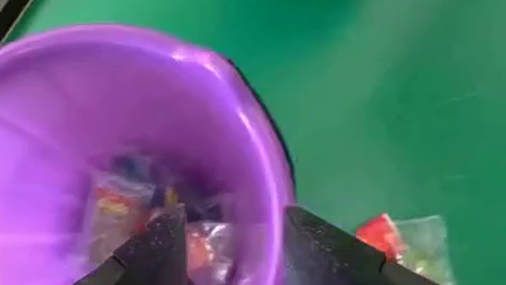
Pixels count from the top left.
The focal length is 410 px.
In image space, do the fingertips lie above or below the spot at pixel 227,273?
above
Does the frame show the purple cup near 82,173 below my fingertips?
no
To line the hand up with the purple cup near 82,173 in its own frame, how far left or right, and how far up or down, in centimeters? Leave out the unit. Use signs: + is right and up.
[-9.0, -5.4]
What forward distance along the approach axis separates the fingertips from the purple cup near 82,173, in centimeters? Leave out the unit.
16.0
